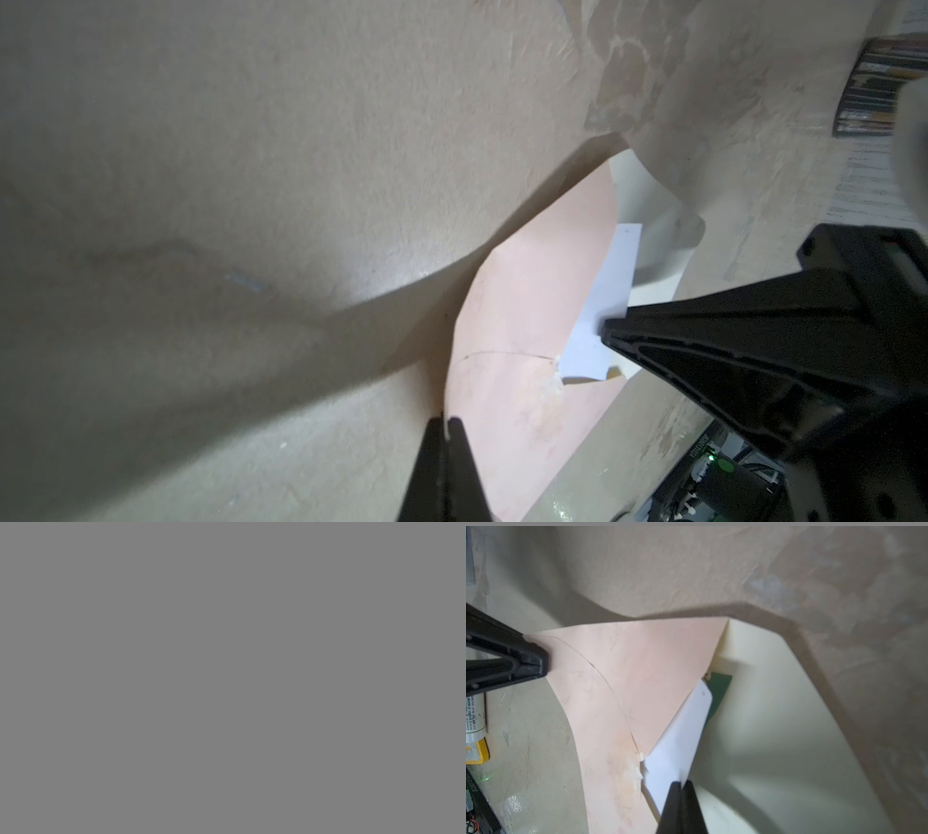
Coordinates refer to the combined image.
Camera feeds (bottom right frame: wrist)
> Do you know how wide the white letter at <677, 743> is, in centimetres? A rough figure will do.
Around 2 cm across.
